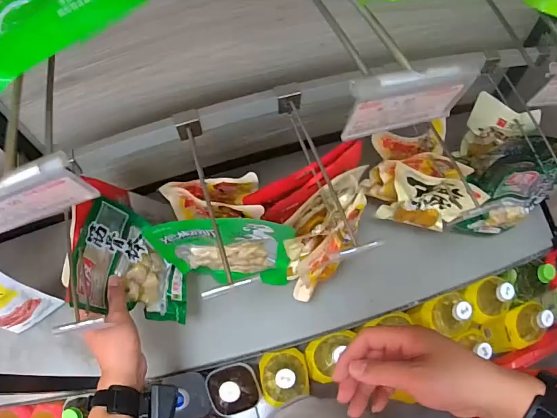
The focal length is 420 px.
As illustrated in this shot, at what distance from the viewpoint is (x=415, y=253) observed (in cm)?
69.8

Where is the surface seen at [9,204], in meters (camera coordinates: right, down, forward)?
(-0.112, -0.004, 0.149)

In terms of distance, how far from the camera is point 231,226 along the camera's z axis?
50.5 centimetres

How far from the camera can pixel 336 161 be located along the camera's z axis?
51.2 cm

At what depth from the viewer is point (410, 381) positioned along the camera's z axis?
314 mm

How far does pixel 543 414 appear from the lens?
0.886 feet

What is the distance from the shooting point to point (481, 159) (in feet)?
2.023

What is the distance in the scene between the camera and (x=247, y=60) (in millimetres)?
482

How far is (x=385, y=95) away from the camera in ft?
0.533

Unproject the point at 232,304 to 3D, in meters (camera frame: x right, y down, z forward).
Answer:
(-0.077, 0.162, 0.698)

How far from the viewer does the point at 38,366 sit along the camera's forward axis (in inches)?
25.89
